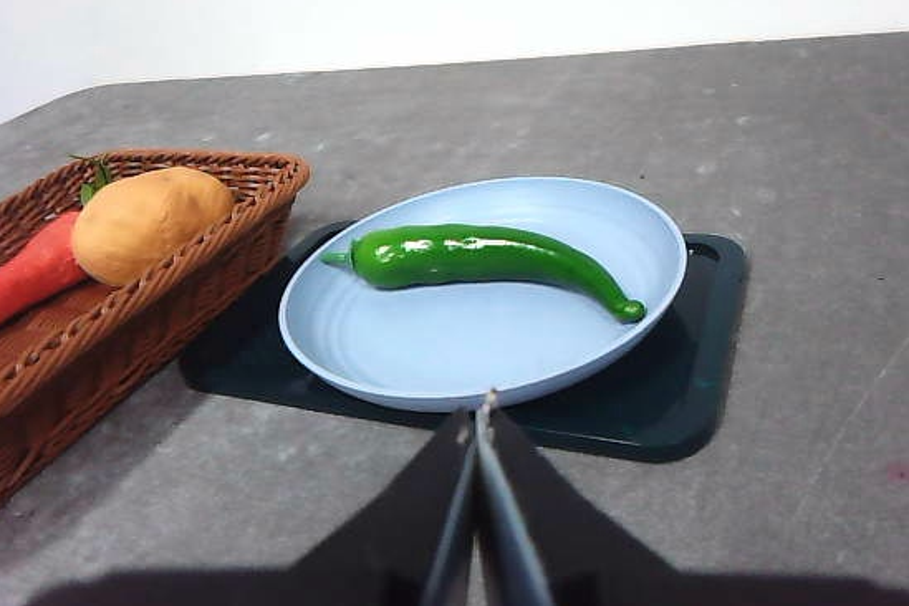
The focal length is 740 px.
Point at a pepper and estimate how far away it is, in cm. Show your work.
Location: (409, 255)
Endpoints: (351, 245), (614, 281)
Apparent size = sqrt((614 - 351)^2 + (281 - 245)^2) = 265 px
Actual size: about 14.0 cm
Distance from the camera = focal length * actual size / apparent size = 740 * 14.0 / 265 = 39.1 cm
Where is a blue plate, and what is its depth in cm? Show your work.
Location: (418, 350)
Endpoints: (278, 318), (685, 270)
Apparent size = sqrt((685 - 278)^2 + (318 - 270)^2) = 410 px
Actual size: about 18.9 cm
Distance from the camera = focal length * actual size / apparent size = 740 * 18.9 / 410 = 34.1 cm
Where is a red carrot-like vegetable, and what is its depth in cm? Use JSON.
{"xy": [42, 269], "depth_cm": 42.0}
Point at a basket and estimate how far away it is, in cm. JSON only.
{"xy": [35, 384], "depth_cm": 29.2}
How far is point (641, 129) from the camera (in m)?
0.556
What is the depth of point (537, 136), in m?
0.580
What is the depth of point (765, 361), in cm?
32.2
